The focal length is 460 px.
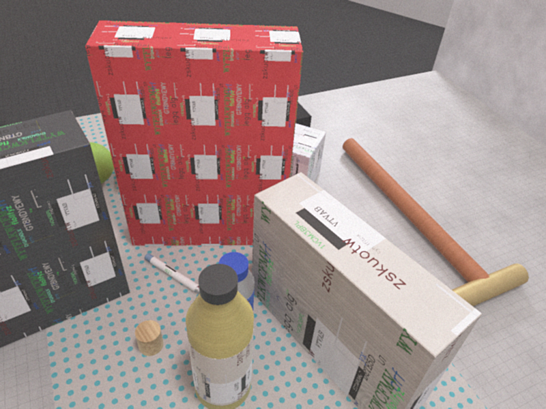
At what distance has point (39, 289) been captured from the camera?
464mm

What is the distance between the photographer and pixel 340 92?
919 mm

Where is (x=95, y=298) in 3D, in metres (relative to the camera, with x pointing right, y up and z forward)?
(-0.199, -0.106, 0.517)

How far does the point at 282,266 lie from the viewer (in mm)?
462

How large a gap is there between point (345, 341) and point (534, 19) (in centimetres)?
67.5

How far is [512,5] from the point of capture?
80.7 cm

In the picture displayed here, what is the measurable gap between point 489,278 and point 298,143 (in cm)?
30.2

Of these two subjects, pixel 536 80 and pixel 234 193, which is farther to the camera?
pixel 536 80

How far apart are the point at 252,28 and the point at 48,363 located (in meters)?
0.401

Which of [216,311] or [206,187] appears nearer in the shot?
[216,311]

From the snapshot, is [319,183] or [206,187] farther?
[319,183]

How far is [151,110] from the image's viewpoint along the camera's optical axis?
461mm

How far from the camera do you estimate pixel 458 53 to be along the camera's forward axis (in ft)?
3.096

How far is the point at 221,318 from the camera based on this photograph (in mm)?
358

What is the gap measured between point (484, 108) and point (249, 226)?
0.589m

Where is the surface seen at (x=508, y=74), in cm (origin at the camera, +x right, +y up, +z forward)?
(43.4, 24.0, 84.8)

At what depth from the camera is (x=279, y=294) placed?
49.5cm
